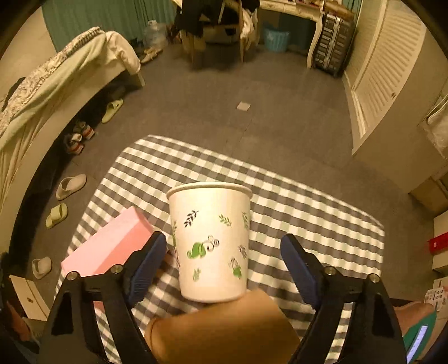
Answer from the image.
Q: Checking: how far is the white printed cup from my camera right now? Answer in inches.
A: 4.3 inches.
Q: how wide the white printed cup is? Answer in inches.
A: 2.1 inches.
